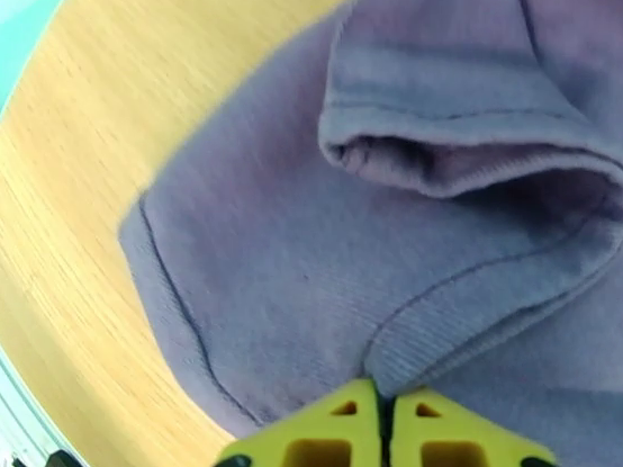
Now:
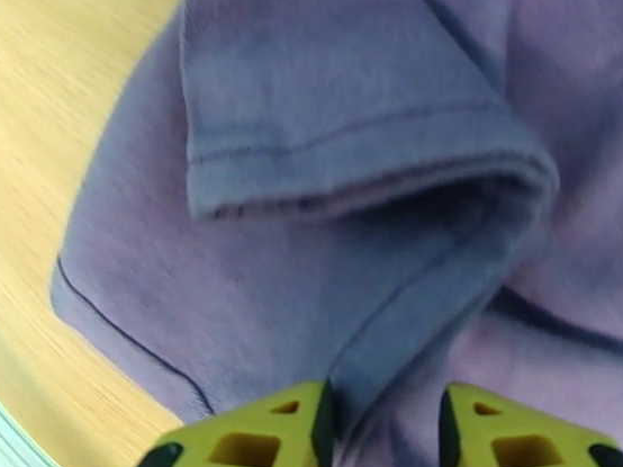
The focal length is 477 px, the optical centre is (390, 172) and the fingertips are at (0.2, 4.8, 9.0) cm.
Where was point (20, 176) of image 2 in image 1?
[112, 153]
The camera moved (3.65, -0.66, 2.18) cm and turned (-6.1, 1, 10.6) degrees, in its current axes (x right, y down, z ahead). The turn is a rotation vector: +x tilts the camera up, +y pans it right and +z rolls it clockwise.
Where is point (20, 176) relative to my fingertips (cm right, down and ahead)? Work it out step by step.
In image 1: (112, 153)
Lens distortion: too large to triangulate
Depth by eye ≈ 16.2 cm
Right of the camera ≈ -16.7 cm
Down from the camera ≈ 0.2 cm
Offset = (right, down, depth) - fingertips = (-16.7, 0.2, 16.2) - (0.2, 4.8, 9.0) = (-16.9, -4.6, 7.2) cm
Between the fingers? no
